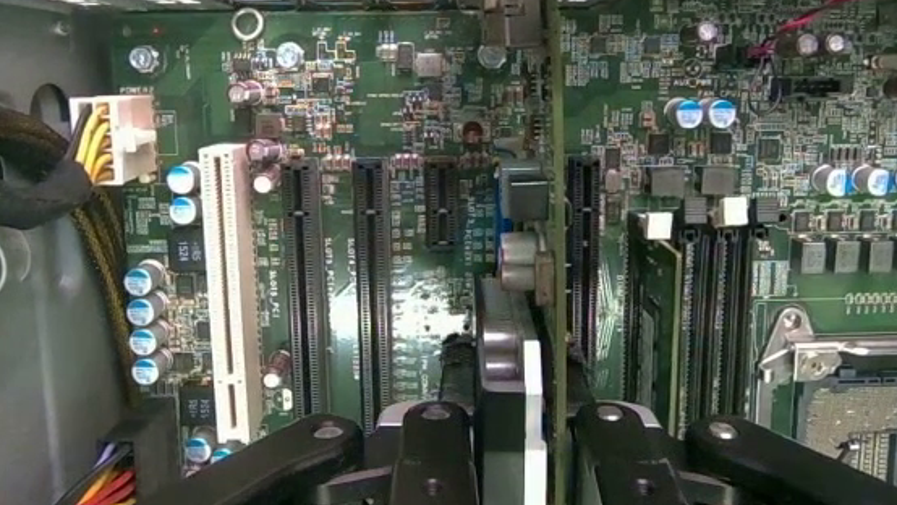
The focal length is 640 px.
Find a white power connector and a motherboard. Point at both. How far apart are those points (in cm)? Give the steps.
White power connector: pixel (133, 114), depth ≈ 17.1 cm
Motherboard: pixel (781, 235), depth ≈ 19.4 cm
Difference across the image ≈ 18.9 cm
Depth difference = 19.4 − 17.1 = 2.3 cm
Total distance = √(difference across the image² + depth difference²) = √(18.9² + 2.3²) = 19.0 cm
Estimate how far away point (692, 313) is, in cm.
19.4
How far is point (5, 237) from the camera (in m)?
0.14
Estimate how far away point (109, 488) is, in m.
0.17
